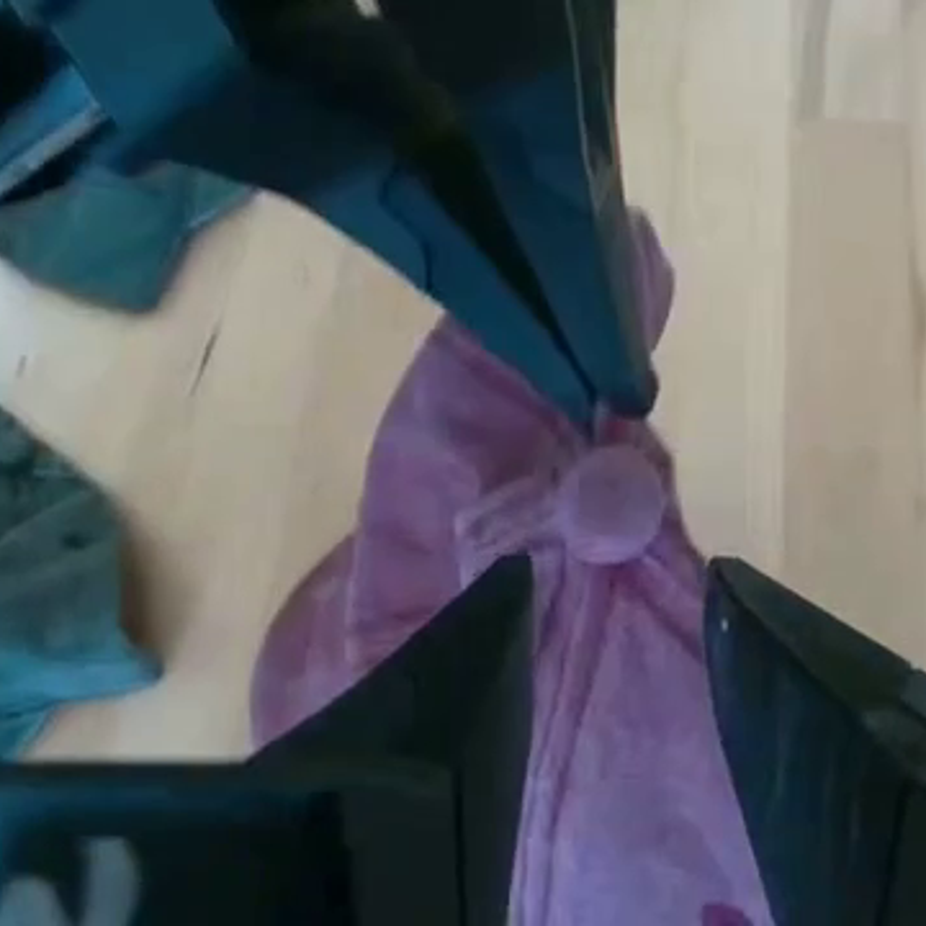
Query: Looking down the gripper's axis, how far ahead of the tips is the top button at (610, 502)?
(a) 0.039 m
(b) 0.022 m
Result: b
